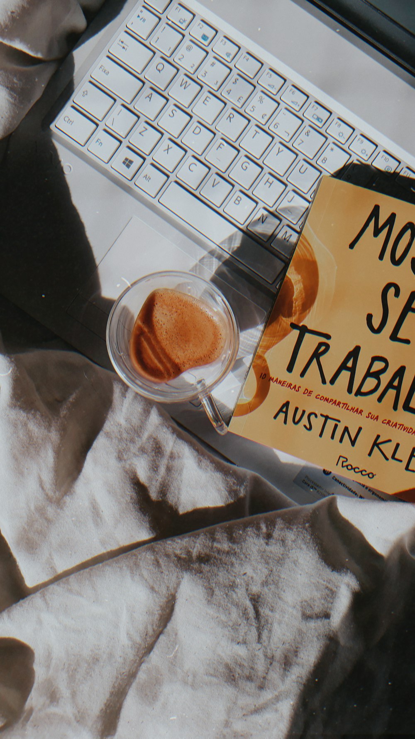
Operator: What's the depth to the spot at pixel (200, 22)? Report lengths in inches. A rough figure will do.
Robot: 12 inches
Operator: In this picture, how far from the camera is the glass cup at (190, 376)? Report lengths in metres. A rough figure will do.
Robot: 0.33 metres
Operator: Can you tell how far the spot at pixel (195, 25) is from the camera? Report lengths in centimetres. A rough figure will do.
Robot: 30 centimetres
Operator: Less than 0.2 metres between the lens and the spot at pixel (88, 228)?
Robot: No
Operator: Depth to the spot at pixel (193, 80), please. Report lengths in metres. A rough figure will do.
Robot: 0.30 metres
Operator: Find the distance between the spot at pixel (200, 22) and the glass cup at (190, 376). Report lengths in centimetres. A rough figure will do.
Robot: 20 centimetres
